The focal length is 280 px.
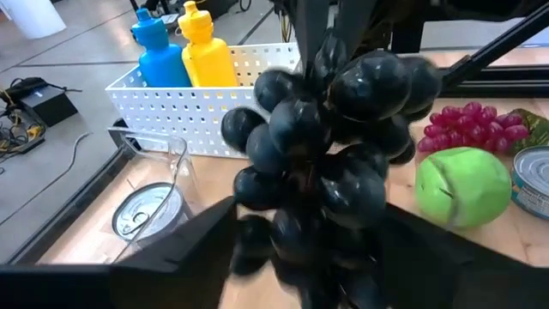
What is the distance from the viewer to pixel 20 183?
79.25 inches

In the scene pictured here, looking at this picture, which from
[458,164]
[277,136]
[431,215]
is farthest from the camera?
[431,215]

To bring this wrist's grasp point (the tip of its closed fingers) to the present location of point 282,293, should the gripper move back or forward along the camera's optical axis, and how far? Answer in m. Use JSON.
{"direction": "forward", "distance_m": 0.161}

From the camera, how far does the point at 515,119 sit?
33.3 centimetres

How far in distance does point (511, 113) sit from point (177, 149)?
473 mm

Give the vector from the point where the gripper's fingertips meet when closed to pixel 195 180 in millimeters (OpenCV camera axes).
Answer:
(-132, 16, 304)

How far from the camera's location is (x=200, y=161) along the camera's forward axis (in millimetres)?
445

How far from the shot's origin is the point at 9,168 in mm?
2178

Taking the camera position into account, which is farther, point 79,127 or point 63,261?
point 79,127

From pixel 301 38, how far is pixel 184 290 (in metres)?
0.089

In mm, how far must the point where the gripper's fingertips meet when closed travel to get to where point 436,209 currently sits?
224

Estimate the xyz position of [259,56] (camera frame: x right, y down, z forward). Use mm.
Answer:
(-29, -165, 453)

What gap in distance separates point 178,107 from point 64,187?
2.030m

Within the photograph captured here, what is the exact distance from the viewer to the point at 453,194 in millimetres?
257

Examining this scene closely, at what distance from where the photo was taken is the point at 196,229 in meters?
0.075

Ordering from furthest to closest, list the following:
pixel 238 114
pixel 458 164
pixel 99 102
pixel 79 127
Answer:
pixel 99 102 > pixel 79 127 > pixel 458 164 > pixel 238 114

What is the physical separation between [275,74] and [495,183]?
25.1 cm

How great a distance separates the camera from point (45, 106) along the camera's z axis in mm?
2534

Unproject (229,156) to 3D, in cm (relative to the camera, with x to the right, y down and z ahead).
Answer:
(-7.4, -0.1, 43.5)

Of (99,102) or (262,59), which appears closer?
(262,59)

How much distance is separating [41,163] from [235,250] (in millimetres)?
2766

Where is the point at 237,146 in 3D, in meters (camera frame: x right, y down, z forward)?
(-0.016, -0.004, 0.110)

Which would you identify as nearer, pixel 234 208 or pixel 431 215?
pixel 234 208

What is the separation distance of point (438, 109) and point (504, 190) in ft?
0.761

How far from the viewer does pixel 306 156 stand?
90 mm

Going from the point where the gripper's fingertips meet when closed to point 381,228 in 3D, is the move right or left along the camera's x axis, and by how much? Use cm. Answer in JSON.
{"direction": "right", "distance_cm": 2.4}

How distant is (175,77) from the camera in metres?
0.443
